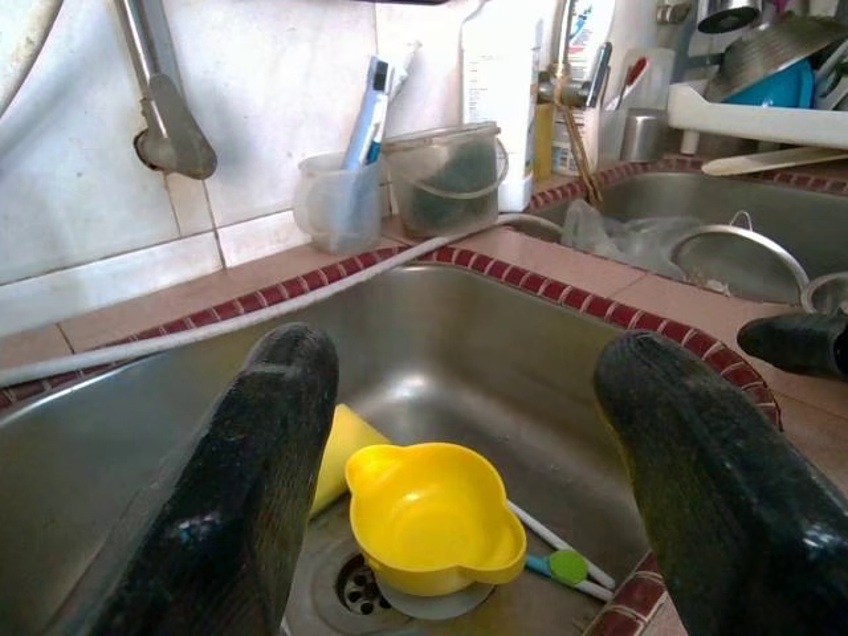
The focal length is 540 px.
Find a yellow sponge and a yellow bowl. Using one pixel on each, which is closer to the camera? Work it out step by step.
Yellow sponge: pixel (351, 433), depth ≈ 46.4 cm
Yellow bowl: pixel (437, 530), depth ≈ 38.5 cm
Compare the depths: 38.5 < 46.4
Closer: yellow bowl
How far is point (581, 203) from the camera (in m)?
0.629
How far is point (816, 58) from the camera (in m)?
0.742
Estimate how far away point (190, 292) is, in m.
0.438
